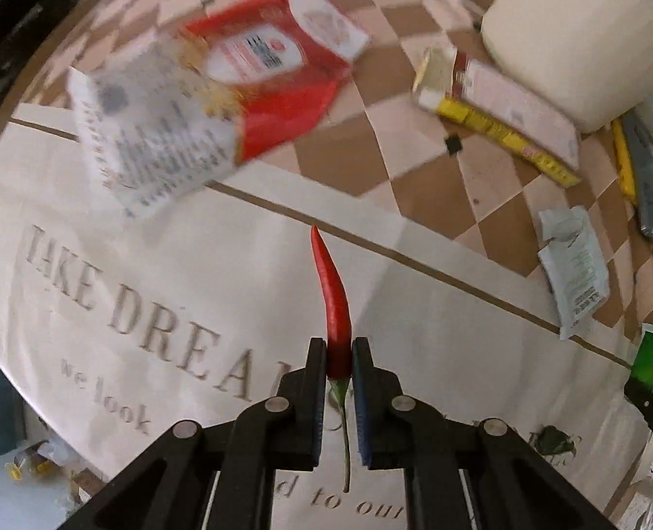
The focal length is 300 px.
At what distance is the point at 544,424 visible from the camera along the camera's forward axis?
0.189 metres

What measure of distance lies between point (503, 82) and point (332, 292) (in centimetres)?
24.6

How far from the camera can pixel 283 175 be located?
0.197 metres

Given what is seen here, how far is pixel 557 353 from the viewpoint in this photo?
0.644 feet

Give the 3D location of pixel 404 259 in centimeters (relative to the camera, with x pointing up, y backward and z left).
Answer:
(0.4, -19.7, -5.3)

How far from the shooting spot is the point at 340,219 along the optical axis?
0.197 metres

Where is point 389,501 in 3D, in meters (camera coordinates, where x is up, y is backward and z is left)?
(-0.185, -0.172, -0.048)

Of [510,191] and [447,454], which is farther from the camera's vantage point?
[510,191]

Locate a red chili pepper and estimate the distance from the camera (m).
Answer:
[333, 301], 0.120 m

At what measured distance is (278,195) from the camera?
0.195m

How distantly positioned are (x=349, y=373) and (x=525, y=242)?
0.192 meters

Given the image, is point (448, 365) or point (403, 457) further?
point (448, 365)

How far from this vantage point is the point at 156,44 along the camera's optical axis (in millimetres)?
180

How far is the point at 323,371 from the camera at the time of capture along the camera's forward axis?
10.1cm

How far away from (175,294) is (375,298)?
13.5 centimetres

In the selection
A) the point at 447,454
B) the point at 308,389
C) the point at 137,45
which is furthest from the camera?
the point at 137,45

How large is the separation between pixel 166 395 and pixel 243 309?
0.087m

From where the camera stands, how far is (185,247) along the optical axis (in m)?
0.184
